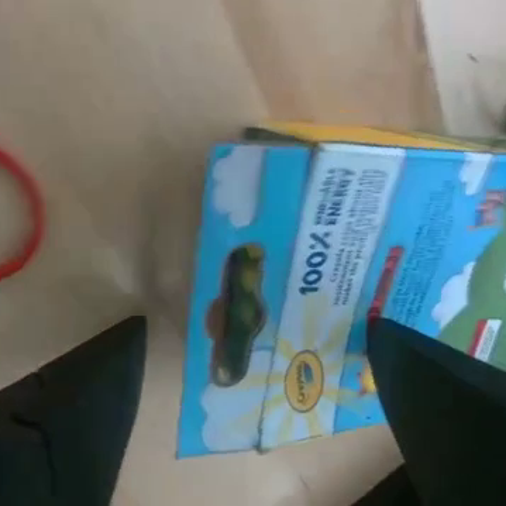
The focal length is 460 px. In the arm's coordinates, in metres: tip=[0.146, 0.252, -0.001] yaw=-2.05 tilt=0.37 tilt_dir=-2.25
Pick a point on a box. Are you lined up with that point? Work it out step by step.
Box: at (434, 238)
Going straight down, the gripper lands at: (267, 335)
Offset right in the picture ≈ 0.032 m
Offset up in the picture ≈ 0.026 m
Picture right, in the arm's axes = (cos(yaw), sin(yaw)) = (cos(-2.05), sin(-2.05)) = (-0.461, -0.887)
Picture up, in the arm's axes = (-sin(yaw), cos(yaw)) = (0.887, -0.461)
Move = offset right × picture right + offset up × picture up = 0.032 × (-0.461, -0.887) + 0.026 × (0.887, -0.461) = (0.008, -0.040) m
Goal = tip + move = (0.146, 0.252) + (0.008, -0.040) = (0.154, 0.212) m
Distance to move = √(0.008² + (-0.040)²) = 0.041 m
Lined up (within 0.02 m)? 0.041 ≥ 0.02, so no
